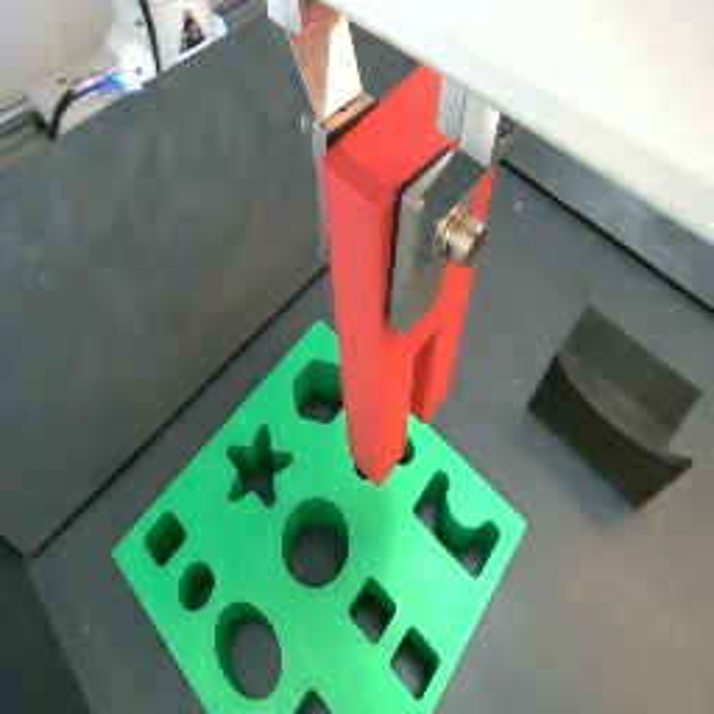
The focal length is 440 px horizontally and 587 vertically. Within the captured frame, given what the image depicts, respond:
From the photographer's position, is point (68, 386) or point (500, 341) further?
point (500, 341)

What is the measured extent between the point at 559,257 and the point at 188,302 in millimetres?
428

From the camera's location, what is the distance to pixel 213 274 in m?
0.437

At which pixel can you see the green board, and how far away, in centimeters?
(207,531), 33.5 centimeters

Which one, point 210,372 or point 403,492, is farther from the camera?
point 210,372

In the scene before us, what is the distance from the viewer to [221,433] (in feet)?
1.214

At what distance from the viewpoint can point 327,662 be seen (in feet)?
0.979

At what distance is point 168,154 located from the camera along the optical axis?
1.358 ft

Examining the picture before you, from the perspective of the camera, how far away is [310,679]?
0.294m

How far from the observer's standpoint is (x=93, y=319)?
1.259 ft

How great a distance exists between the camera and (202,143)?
42.8 centimetres

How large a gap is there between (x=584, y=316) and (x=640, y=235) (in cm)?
14.3

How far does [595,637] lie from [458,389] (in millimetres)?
197

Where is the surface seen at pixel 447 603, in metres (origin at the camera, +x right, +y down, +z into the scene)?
(0.072, 0.133, 0.315)

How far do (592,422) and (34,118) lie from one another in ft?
2.550

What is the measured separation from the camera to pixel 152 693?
33.1 centimetres

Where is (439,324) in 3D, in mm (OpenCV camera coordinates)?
(39, -11, 186)

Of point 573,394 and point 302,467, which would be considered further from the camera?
point 573,394
